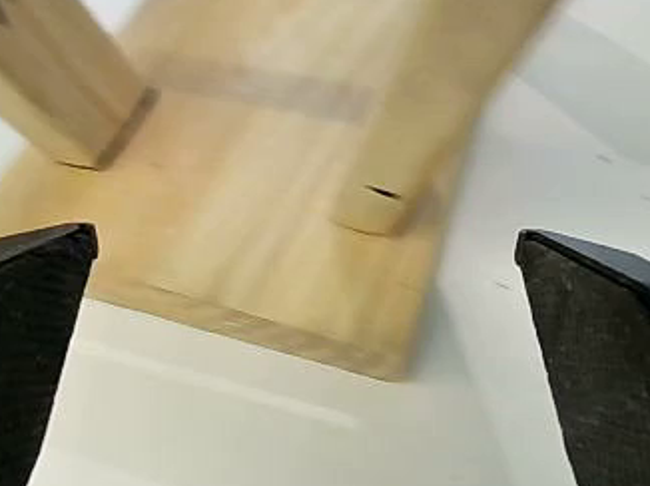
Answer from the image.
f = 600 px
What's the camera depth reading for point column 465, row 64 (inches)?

3.9

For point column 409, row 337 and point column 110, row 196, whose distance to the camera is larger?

point column 110, row 196

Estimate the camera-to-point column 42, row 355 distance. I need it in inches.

3.3

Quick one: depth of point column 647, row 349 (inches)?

2.6

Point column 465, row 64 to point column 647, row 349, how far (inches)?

2.1

